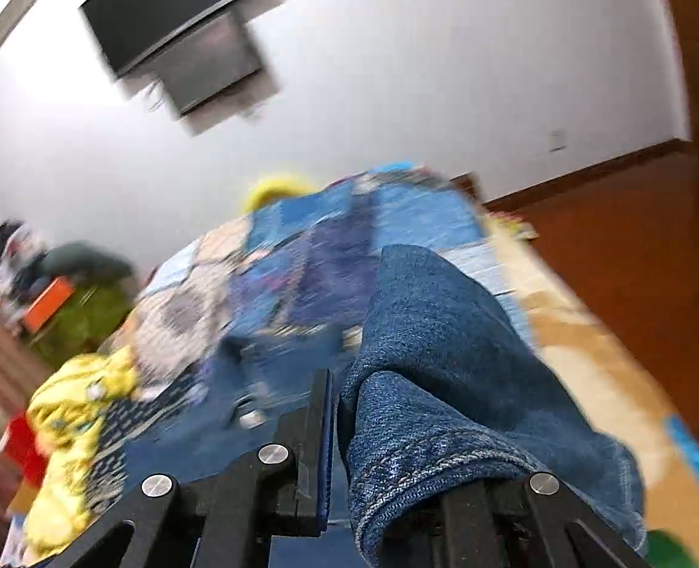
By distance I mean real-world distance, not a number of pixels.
The distance from pixel (630, 301) to pixel (457, 395) is 1171 millimetres.
Along the camera's viewing axis, pixel (217, 207) is 1553 millimetres out.
From the lens, pixel (276, 289) is about 616 millimetres away.
From where the picture was taken, pixel (630, 301) is about 926 millimetres away.
Measured from the camera, pixel (473, 149) is 1447 millimetres away.
Depth-wise, of pixel (457, 395) and pixel (191, 220), the nearer is pixel (457, 395).
Pixel (276, 289) and pixel (191, 220) sit about 1175 millimetres from each other.
In camera coordinates, pixel (370, 445) has a depth of 83 millimetres.
